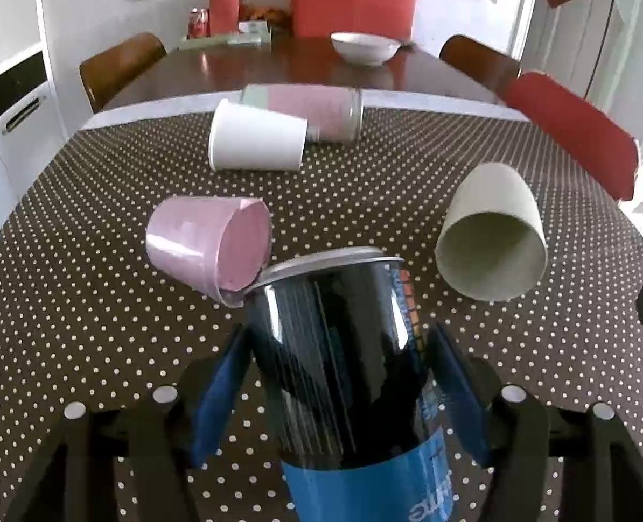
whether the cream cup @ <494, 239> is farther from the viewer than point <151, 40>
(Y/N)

N

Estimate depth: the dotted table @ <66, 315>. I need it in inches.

7.7 in

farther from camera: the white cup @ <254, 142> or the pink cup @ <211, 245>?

The white cup

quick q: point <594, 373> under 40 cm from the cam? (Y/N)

Y

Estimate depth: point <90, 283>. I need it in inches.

8.7 in

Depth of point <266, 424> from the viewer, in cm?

16.6 cm

